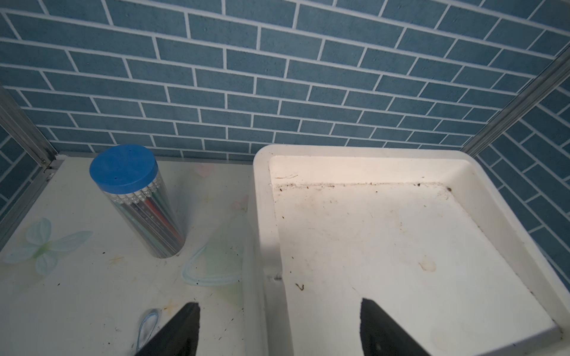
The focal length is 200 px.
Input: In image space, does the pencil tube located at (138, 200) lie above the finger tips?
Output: Yes.
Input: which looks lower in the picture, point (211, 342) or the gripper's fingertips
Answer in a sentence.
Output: In the picture, point (211, 342) appears lower than the gripper's fingertips.
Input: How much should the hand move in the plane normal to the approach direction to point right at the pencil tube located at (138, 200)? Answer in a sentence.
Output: To line the gripper up with the pencil tube located at (138, 200) in its own frame, it should move 17.8 cm to the left and 3.7 cm down.
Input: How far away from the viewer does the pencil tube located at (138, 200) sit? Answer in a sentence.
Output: Relative to the camera, the pencil tube located at (138, 200) sits at a depth of 25.5 cm.
